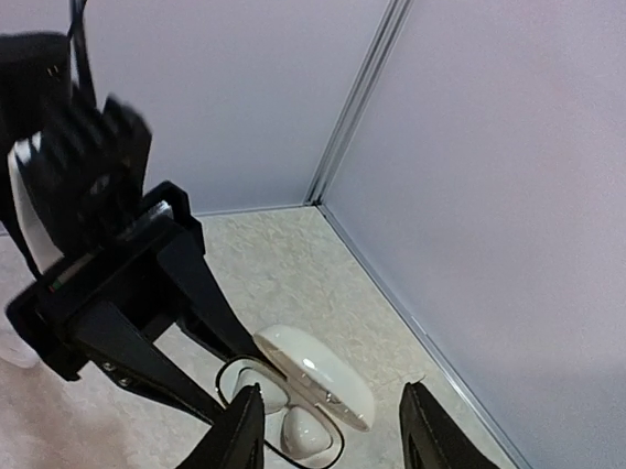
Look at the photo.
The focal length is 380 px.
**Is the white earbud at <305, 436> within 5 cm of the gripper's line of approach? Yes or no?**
yes

